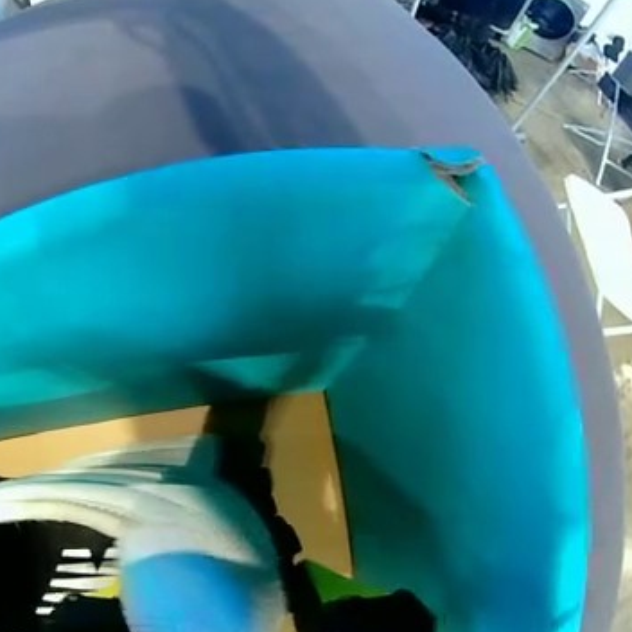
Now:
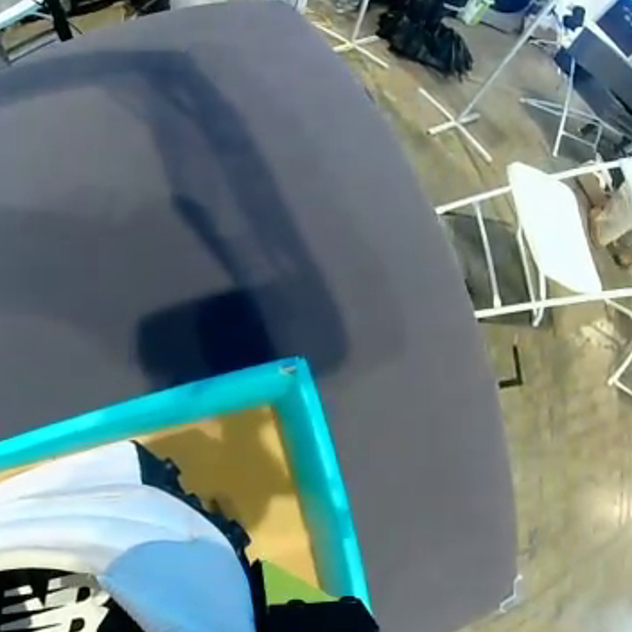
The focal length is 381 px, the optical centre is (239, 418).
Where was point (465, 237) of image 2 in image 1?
hidden
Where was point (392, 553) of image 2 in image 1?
out of view
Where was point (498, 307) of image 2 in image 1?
hidden
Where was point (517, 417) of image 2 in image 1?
hidden
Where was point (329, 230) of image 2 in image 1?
hidden
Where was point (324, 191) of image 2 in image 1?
[398, 109]
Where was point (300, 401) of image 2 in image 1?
[490, 297]
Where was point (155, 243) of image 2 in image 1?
[152, 141]
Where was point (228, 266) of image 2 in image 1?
hidden
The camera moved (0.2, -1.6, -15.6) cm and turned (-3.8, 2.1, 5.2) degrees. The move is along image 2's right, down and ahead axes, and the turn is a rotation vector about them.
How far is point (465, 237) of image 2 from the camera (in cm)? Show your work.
Same point in image 1: hidden, so can't triangulate
Estimated depth ≈ 111.7 cm
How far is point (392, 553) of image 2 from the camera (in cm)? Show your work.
Same point in image 1: out of view, so can't triangulate
Estimated depth ≈ 33.9 cm
